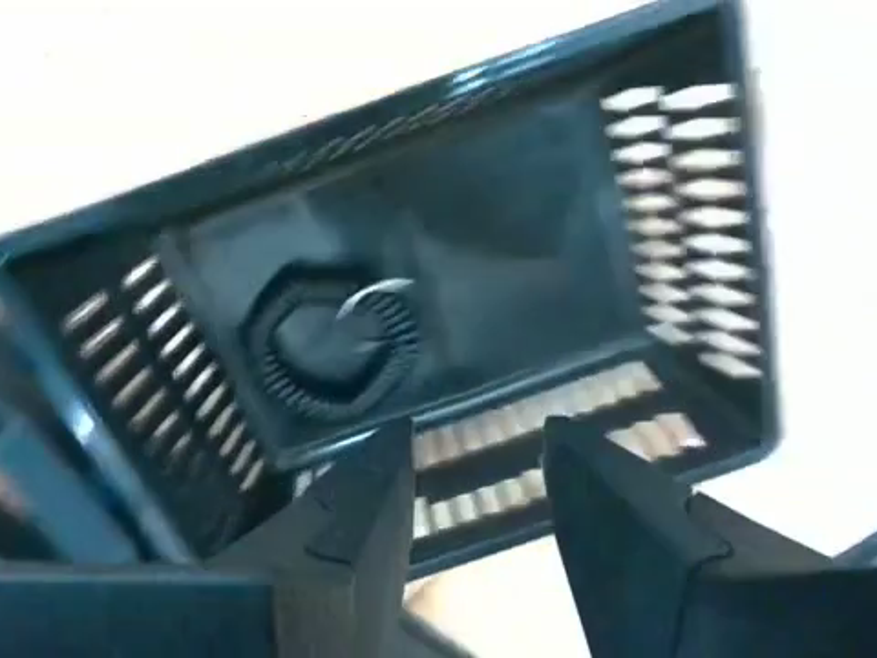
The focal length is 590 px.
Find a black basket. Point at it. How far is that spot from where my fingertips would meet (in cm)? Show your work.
Where the fingertips would meet: at (483, 437), depth ≈ 11.0 cm
Black basket: at (516, 211), depth ≈ 16.9 cm
Ahead = object depth - fingertip depth = 16.9 - 11.0 = 5.9 cm
Right of the fingertips ≈ 1.5 cm
Down from the fingertips ≈ -5.4 cm
Distance = √(ahead² + right² + down²) = √(5.9² + 1.5² + (-5.4)²) = 8.1 cm
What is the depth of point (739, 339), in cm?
14.6
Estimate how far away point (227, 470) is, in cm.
17.1
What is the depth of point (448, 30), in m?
0.151
